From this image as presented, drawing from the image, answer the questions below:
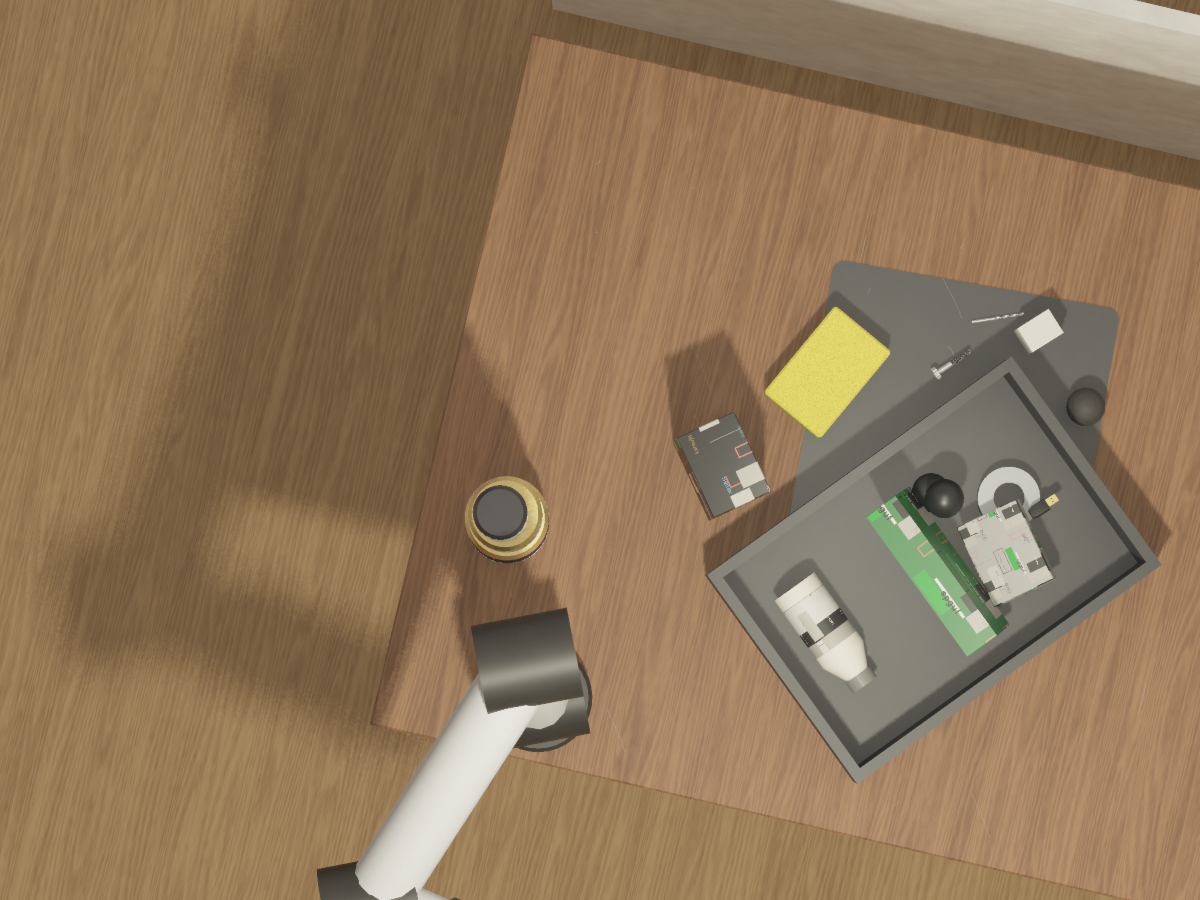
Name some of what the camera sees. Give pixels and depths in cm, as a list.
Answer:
- block [1038, 331]: 502.8 cm

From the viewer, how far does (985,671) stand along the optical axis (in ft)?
16.586

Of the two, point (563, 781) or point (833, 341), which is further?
point (563, 781)

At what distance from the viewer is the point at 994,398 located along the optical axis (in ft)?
16.617

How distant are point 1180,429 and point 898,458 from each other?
292mm

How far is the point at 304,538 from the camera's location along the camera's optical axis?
19.332 feet

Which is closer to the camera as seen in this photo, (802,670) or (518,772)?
(802,670)

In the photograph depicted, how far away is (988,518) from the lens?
5.012 metres

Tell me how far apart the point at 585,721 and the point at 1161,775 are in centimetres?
62.7

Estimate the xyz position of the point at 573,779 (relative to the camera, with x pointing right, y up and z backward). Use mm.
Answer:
(-32, -394, -5885)

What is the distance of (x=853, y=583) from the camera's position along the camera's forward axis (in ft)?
16.593

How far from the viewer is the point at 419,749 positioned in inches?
231.69

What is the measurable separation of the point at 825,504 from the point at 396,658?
0.468 metres

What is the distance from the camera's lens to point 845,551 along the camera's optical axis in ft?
16.596

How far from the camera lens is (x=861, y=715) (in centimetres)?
505.3

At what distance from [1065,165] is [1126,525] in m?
0.384

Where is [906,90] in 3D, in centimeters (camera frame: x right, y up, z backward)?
(36.7, 43.1, -590.4)
